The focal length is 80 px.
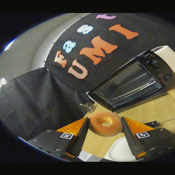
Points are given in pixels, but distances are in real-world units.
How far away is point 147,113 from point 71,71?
42.27 inches

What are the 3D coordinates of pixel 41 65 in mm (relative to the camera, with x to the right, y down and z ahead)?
(-1053, -540, 1455)

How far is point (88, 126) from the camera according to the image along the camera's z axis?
12.0 centimetres

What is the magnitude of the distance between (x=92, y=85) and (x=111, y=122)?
3.192ft

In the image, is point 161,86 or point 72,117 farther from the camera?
point 72,117

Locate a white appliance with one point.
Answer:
[172,58]

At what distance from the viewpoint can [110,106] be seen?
39.1 cm

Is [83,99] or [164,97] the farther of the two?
[83,99]

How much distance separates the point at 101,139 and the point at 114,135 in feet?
0.831

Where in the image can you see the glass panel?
(154,109)

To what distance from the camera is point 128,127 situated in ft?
0.263

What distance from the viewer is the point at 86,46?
0.780m

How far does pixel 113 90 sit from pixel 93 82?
590 millimetres

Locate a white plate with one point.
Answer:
(118,152)

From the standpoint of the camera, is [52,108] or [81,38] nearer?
[81,38]

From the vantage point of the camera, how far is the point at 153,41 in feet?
1.329

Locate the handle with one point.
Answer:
(153, 123)

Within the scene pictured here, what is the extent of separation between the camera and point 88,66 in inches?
36.32

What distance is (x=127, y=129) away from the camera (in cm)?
7.8

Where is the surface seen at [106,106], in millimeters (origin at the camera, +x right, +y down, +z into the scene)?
(97, 115, 391)

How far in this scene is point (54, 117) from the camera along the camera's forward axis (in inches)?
39.00
